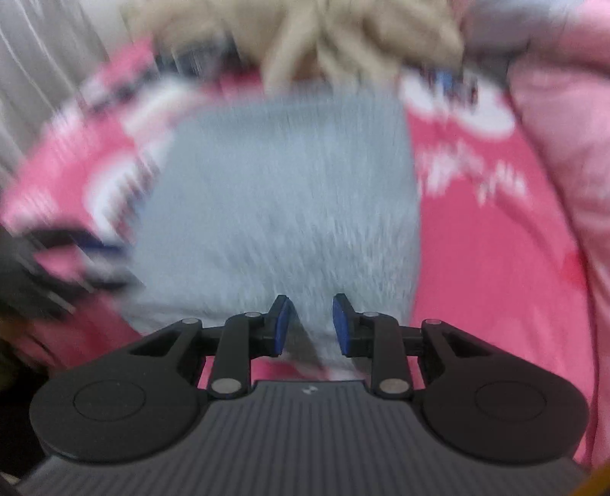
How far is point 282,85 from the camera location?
0.871ft

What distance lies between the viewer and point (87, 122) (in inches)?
14.52

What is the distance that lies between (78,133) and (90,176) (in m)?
0.17

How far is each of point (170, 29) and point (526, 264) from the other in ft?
1.69

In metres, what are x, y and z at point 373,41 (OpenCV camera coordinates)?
(0.066, -0.212, 0.237)

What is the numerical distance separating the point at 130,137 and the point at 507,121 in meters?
0.49

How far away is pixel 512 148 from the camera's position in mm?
243

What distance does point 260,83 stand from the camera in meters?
0.33

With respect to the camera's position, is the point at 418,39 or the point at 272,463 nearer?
the point at 272,463

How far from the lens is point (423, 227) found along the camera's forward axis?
213mm

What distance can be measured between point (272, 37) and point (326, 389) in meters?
0.35

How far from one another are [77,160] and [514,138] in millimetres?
602

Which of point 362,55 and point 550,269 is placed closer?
point 550,269

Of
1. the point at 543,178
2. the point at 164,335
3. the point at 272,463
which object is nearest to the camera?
the point at 272,463

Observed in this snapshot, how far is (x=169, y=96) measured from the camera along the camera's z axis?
34.1 cm

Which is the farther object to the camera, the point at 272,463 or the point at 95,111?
the point at 95,111

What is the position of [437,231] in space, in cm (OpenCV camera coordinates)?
(10.1, -1.0, 21.1)

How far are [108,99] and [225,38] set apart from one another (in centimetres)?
29.7

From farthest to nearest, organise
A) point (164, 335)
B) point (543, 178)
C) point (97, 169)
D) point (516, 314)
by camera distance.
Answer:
point (97, 169) > point (543, 178) > point (516, 314) > point (164, 335)

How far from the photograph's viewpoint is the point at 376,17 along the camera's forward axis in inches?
8.63

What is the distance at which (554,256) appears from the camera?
0.18 meters

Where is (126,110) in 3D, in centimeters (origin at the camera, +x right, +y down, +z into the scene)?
(-30.7, -22.3, 36.1)

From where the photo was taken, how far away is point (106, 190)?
0.898ft
